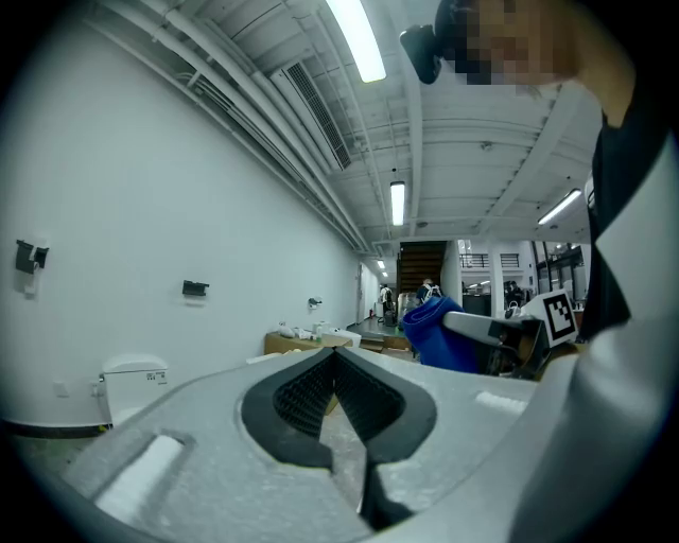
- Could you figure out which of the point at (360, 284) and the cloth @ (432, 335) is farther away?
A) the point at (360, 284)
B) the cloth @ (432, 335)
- A
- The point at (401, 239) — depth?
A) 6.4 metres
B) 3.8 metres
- B
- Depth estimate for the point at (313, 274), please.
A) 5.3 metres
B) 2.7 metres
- B
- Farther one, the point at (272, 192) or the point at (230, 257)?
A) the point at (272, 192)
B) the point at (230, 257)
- A
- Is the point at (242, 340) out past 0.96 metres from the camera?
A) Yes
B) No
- A
